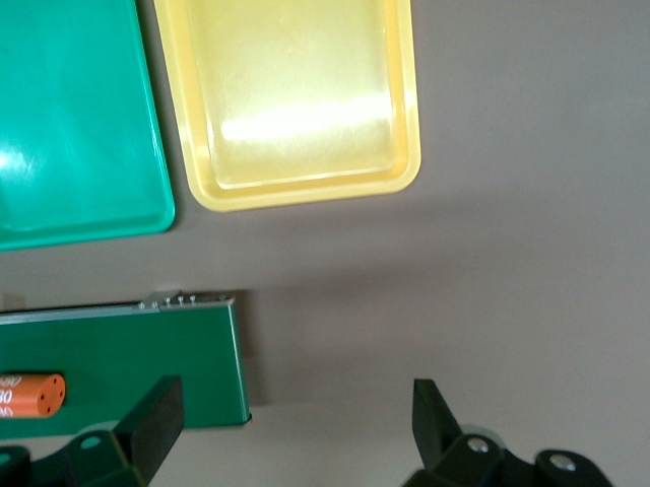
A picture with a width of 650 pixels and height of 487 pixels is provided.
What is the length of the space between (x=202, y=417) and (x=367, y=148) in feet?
1.228

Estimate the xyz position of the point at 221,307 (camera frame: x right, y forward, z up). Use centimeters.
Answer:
(-11.8, 43.8, -7.0)

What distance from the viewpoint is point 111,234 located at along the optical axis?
46.7 cm

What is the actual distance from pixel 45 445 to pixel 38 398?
0.648 feet

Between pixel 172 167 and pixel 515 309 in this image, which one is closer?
pixel 172 167

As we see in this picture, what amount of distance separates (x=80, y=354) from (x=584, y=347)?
2.053 ft

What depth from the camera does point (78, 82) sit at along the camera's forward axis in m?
0.452

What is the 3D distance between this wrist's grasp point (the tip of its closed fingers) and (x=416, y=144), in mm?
339

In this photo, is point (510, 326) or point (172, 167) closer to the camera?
point (172, 167)

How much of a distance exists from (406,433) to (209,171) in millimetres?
436

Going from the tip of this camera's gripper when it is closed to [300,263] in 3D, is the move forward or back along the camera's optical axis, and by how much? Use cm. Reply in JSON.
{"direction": "forward", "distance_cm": 33.0}

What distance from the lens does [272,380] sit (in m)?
0.529

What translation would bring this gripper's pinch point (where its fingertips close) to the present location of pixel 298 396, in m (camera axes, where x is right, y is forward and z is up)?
(-0.029, 0.370, -0.146)

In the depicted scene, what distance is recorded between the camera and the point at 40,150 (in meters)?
0.469

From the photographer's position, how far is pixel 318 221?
1.582 feet

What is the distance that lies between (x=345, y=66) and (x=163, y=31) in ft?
0.654

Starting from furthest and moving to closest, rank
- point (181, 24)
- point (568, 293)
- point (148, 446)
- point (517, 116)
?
point (568, 293), point (517, 116), point (181, 24), point (148, 446)

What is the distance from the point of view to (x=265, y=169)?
18.47 inches

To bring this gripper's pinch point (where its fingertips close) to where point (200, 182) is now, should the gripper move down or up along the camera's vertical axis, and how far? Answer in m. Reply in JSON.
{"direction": "up", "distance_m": 0.132}

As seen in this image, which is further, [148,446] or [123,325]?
[123,325]

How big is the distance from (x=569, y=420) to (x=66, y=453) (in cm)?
61.9

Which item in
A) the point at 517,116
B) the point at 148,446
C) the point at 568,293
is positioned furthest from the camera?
the point at 568,293

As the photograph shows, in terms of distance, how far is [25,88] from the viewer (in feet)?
1.491

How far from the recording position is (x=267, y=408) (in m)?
0.539

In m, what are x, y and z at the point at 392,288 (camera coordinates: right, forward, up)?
(0.082, 0.498, -0.055)

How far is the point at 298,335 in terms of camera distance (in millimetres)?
514

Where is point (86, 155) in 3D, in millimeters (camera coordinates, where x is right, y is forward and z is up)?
(-290, 469, 108)
